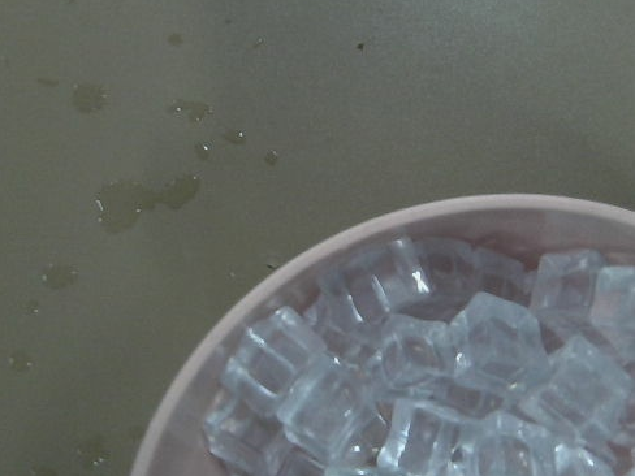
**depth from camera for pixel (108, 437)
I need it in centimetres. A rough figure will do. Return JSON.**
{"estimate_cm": 25}

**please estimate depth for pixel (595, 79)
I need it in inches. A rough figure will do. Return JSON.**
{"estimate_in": 10}

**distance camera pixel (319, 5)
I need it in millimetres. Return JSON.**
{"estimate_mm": 243}

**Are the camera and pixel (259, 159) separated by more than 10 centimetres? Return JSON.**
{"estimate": true}

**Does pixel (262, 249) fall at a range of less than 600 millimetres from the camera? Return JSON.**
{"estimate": true}

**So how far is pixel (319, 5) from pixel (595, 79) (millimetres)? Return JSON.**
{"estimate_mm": 116}

